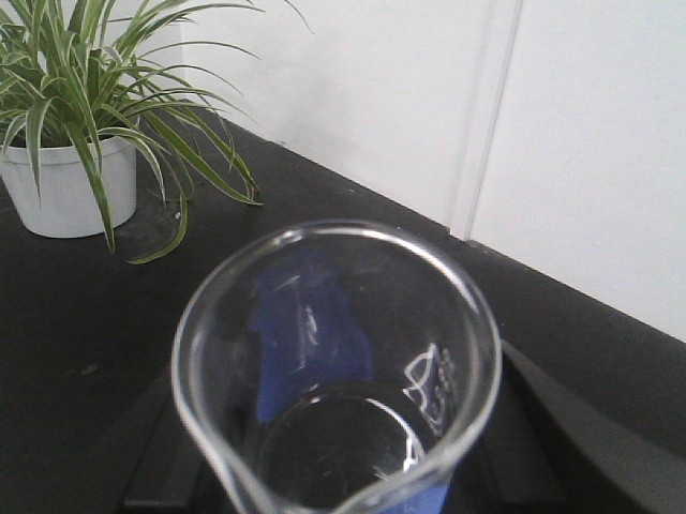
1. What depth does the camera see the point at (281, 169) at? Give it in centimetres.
92.9 centimetres
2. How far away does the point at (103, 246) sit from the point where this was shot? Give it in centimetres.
68.8 centimetres
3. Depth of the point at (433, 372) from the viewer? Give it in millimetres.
114 millimetres
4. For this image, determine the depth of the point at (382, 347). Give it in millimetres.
121 millimetres
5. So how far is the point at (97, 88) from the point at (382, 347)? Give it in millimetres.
620 millimetres
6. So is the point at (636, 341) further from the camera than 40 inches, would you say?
no
